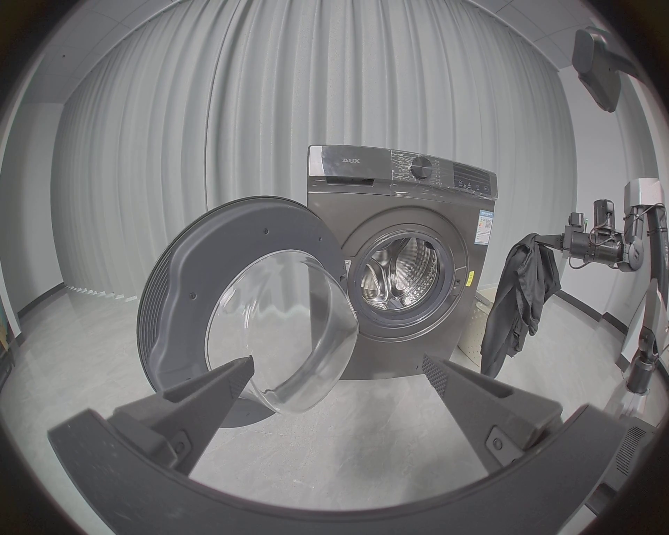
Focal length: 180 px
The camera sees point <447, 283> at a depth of 54.5cm.
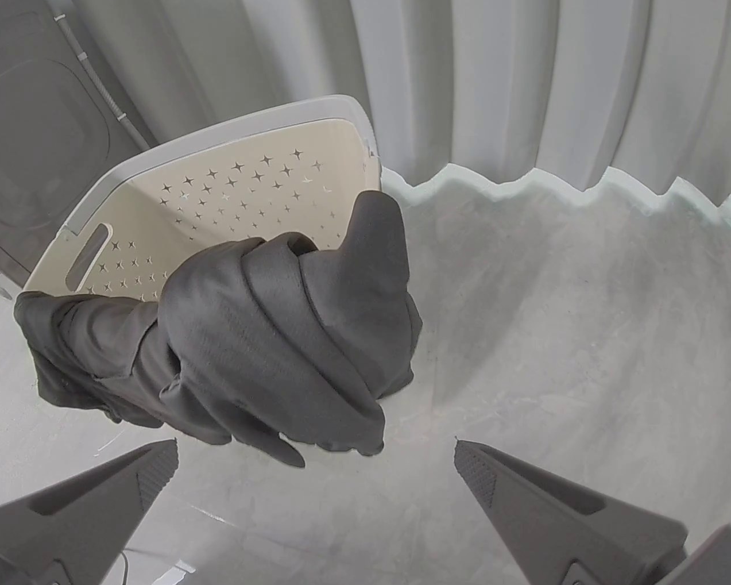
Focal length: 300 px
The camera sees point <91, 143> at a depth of 38.1cm.
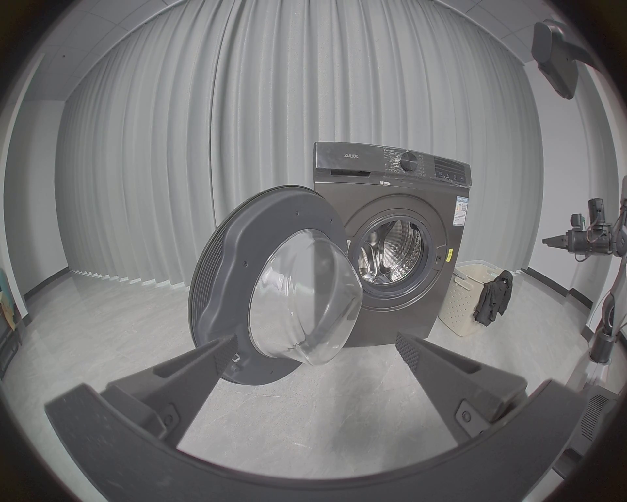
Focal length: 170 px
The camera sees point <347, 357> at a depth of 69.6cm.
